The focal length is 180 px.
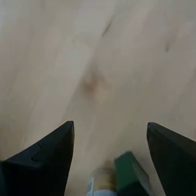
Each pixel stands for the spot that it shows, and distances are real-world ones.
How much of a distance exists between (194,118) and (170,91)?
5.6cm

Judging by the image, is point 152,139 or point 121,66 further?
point 121,66

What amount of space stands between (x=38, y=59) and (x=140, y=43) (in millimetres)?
151

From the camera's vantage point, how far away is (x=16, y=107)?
27.6 cm

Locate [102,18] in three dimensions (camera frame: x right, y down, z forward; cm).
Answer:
(0.6, -11.3, 25.0)

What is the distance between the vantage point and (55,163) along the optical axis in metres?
0.069

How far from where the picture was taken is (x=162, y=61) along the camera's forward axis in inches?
10.10

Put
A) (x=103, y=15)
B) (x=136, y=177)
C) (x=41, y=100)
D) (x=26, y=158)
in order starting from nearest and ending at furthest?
(x=26, y=158)
(x=136, y=177)
(x=103, y=15)
(x=41, y=100)

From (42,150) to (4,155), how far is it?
0.901ft

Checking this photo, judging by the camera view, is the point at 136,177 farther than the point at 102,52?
No

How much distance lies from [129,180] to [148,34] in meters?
0.196

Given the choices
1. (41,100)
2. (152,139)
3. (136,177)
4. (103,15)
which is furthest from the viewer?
(41,100)

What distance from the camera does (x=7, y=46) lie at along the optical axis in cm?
26.1

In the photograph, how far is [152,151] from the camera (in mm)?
97

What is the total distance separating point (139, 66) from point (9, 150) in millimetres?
251

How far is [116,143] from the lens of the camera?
279 mm

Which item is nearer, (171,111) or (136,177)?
(136,177)

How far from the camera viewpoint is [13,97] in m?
0.274

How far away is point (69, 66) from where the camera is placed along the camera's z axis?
262 millimetres

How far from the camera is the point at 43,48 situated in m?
0.260

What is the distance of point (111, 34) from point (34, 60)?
122mm

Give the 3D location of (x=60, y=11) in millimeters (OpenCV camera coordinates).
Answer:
(-54, -124, 251)

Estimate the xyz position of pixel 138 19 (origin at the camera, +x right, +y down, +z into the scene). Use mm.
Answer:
(57, -109, 249)
